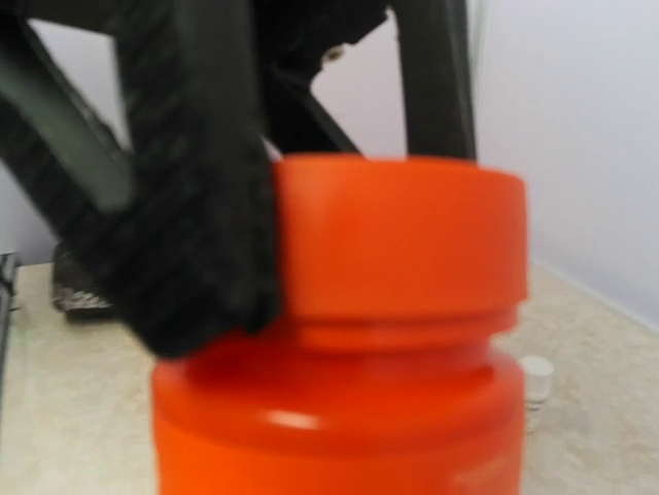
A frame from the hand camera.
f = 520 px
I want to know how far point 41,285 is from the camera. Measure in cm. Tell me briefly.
The picture puts point 41,285 at a depth of 59.0 cm.

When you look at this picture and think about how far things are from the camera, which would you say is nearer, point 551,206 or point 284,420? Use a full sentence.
Between point 551,206 and point 284,420, the one that comes first in depth is point 284,420.

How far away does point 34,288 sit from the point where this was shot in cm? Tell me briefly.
Point 34,288 has a depth from the camera of 58.0 cm.

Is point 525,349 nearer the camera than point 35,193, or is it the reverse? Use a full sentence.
Of point 525,349 and point 35,193, the one in front from the camera's view is point 35,193.

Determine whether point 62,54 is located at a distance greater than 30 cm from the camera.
Yes

